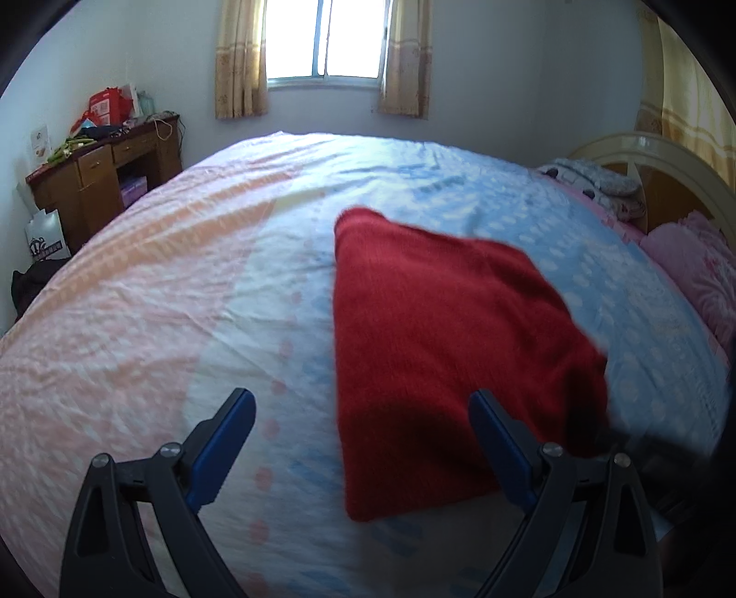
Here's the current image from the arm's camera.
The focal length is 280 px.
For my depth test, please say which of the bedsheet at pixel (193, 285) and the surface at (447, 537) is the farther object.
The bedsheet at pixel (193, 285).

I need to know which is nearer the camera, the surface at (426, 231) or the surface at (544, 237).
The surface at (426, 231).

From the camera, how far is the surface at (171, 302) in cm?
About 21.9 cm.

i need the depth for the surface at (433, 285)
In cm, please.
About 19.0 cm.

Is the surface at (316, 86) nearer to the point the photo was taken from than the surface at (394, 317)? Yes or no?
No.

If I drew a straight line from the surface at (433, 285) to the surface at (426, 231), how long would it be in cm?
About 10.1 cm.

